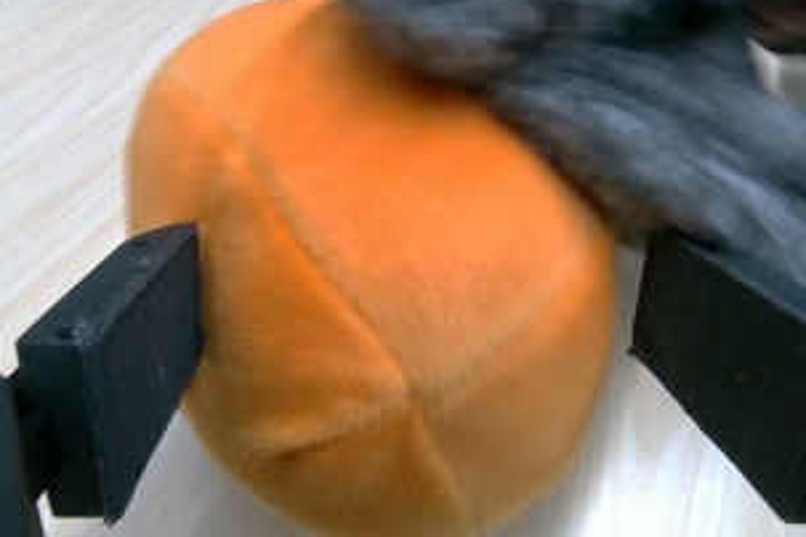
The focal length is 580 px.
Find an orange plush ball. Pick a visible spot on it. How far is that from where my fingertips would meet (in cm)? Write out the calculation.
Where the fingertips would meet: pixel (419, 256), depth ≈ 11.4 cm
Orange plush ball: pixel (405, 253), depth ≈ 9.3 cm
Ahead = object depth - fingertip depth = 9.3 - 11.4 = -2.1 cm
Right of the fingertips ≈ -0.4 cm
Down from the fingertips ≈ -0.2 cm
Total distance = √(ahead² + right² + down²) = √((-2.1)² + (-0.4)² + (-0.2)²) = 2.1 cm
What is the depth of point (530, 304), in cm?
9.4
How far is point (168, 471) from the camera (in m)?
0.172
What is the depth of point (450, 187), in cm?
9.9
